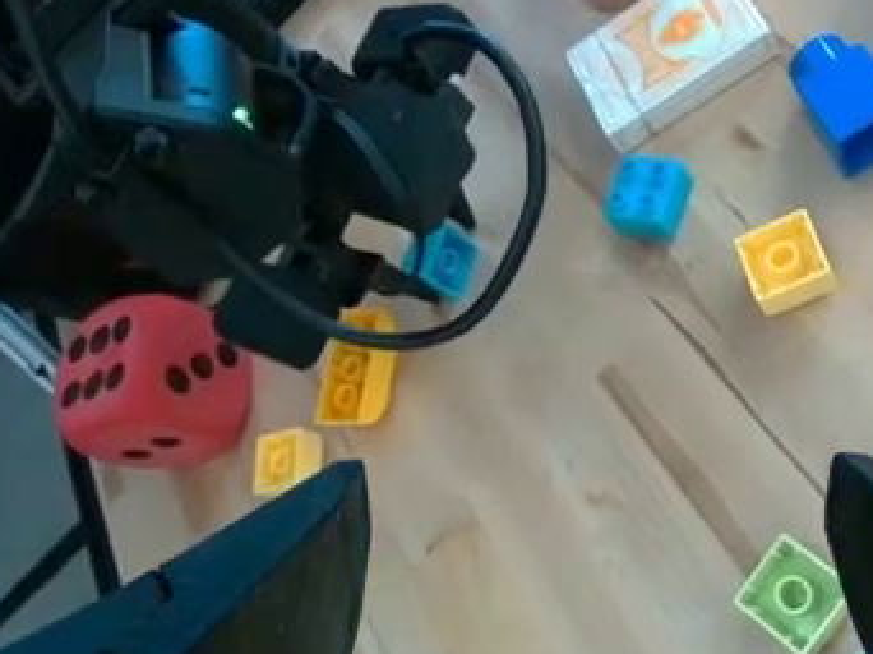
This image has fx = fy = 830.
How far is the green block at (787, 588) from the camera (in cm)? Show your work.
Actual size ≈ 3.3 cm
Edges: (759, 565), (833, 628)
Size in the image = √((833 − 759)² + (628 − 565)²) = 97 px
Distance = focal length × actual size ÷ size in the image = 830 × 3.3 ÷ 97 = 28.2 cm
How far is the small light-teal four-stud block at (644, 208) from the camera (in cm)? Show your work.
Actual size ≈ 3.9 cm
Edges: (636, 238), (659, 157)
Size in the image = √((659 − 636)² + (238 − 157)²) = 84 px
Distance = focal length × actual size ÷ size in the image = 830 × 3.9 ÷ 84 = 38.5 cm
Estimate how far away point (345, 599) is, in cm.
9.4
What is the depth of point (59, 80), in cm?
24.8
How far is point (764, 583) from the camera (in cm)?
31.0
